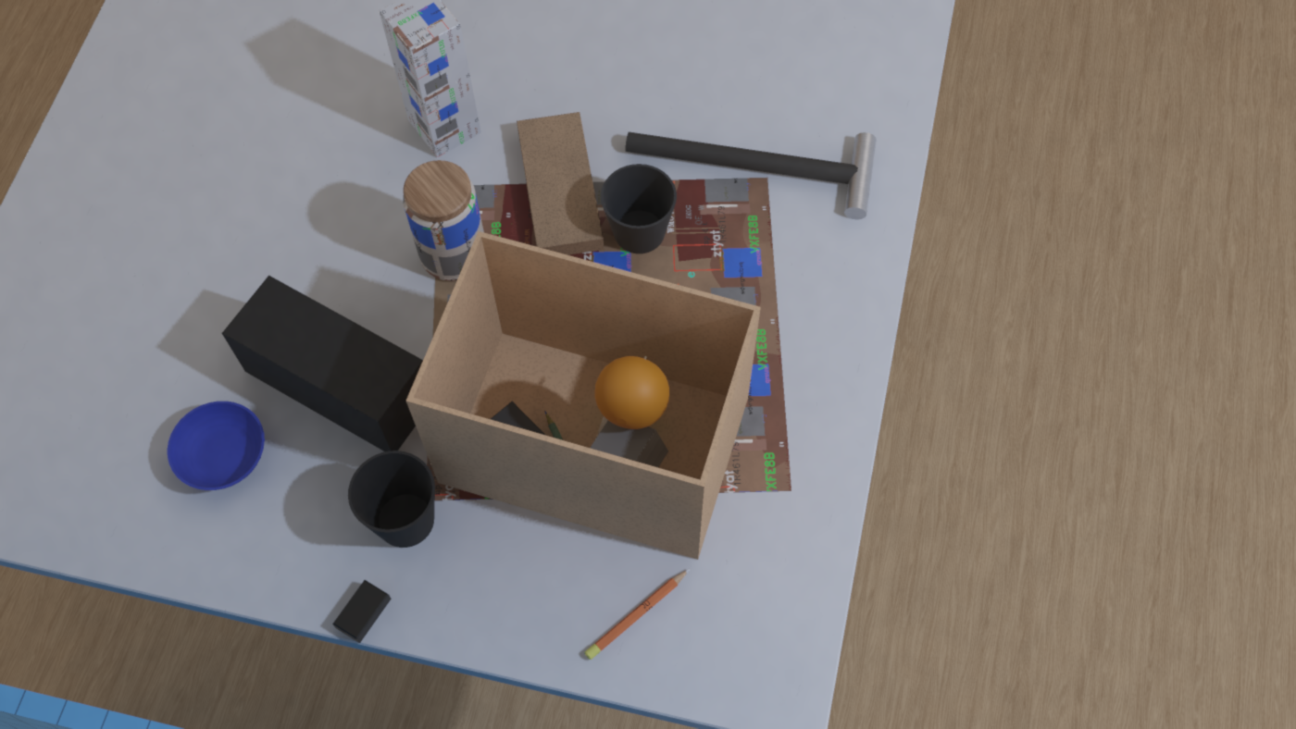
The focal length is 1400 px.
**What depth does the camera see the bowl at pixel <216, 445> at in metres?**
1.57 m.

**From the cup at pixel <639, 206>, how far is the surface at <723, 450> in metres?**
0.39 m.

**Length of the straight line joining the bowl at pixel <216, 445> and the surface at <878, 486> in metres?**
1.24 m.

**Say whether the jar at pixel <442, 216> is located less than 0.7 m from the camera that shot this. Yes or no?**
No.

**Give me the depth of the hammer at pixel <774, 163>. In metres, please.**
1.71 m.

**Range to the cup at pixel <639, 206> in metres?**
1.70 m.

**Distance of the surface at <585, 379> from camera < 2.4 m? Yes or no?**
Yes.

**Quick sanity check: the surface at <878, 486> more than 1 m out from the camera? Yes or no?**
Yes.

